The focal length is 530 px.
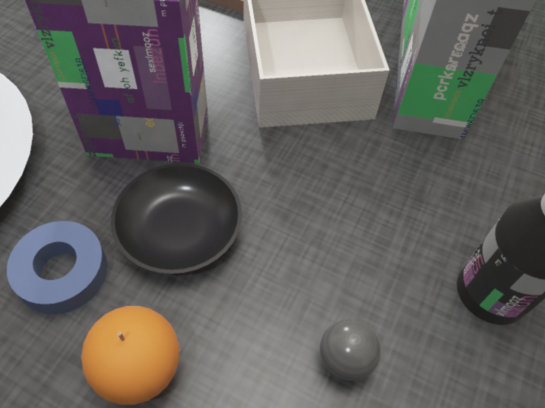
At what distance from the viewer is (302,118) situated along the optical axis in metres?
0.49

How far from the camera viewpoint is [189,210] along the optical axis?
43.2cm

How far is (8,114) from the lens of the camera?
0.47 m

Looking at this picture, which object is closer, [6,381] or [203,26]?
[6,381]

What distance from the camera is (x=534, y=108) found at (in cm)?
51.6

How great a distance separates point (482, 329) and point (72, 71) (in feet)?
1.15

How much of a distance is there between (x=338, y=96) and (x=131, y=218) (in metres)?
0.21

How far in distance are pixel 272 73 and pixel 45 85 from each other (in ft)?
0.74

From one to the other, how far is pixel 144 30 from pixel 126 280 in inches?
7.20

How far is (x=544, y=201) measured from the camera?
312 millimetres

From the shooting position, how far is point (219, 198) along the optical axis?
0.43 m

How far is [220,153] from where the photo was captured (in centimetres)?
47.1

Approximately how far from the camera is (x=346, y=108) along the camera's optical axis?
0.48 metres

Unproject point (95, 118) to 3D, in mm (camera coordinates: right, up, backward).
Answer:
(-143, 69, -422)

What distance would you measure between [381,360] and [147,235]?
0.654 ft

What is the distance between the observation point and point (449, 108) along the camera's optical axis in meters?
0.46

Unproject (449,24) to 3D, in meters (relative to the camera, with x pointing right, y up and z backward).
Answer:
(0.130, 0.132, -0.396)

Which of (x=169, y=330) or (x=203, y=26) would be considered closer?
(x=169, y=330)

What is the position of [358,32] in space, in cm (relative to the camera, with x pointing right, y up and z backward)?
(8.3, 16.6, -52.0)

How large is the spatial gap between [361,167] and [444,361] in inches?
6.88
